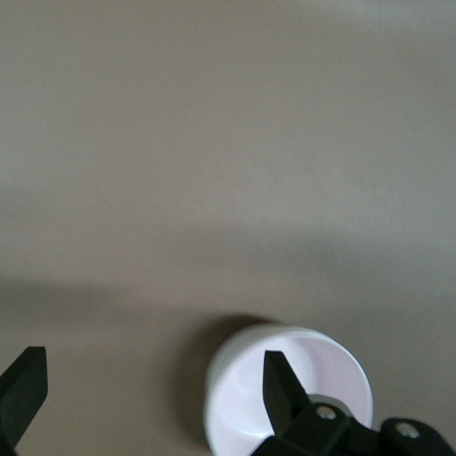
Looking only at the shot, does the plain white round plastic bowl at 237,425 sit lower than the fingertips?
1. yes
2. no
1. yes
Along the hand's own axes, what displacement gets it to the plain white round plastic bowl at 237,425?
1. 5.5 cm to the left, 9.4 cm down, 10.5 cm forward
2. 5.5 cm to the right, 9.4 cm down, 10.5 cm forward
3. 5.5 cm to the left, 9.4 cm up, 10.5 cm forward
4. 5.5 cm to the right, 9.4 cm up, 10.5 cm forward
2. 5.5 cm to the right, 9.4 cm down, 10.5 cm forward
